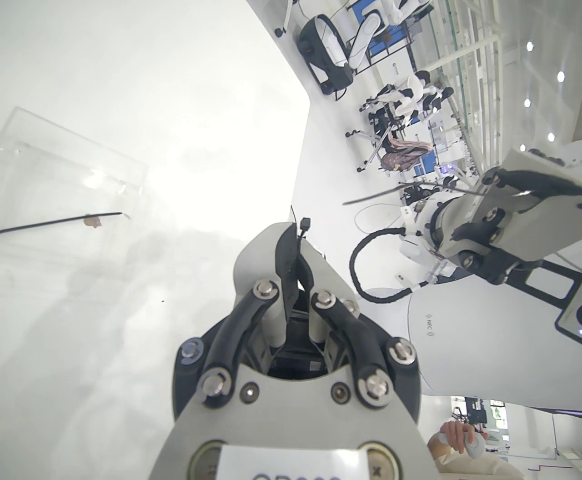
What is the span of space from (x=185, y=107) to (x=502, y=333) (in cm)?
56.5

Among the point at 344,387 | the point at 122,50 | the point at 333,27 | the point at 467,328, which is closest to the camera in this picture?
the point at 344,387

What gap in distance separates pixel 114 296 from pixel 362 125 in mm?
3990

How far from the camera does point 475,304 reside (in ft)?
1.169

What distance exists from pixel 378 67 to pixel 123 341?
554.5 centimetres

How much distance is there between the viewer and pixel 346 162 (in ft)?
8.836

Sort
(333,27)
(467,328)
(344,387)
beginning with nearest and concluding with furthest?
(344,387), (467,328), (333,27)

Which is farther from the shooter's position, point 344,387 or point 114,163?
point 114,163

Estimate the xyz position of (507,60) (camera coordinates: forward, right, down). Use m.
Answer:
(3.806, 4.226, -3.620)

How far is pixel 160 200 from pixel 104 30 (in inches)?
7.68

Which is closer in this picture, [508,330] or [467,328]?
[508,330]

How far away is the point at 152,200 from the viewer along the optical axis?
0.227 m

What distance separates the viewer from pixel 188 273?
24.4cm

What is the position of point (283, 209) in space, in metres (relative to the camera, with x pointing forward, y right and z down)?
(0.416, -0.024, -0.059)

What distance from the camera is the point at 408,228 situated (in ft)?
0.719

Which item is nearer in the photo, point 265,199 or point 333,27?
point 265,199

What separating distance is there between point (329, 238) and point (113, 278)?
193.3 cm

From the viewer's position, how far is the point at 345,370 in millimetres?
66

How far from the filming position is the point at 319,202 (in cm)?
202.8

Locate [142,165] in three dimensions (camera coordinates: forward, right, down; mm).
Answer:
(225, -165, -79)

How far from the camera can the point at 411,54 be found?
3.979 m

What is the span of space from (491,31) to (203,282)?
6.574m

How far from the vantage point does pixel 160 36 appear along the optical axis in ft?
0.864
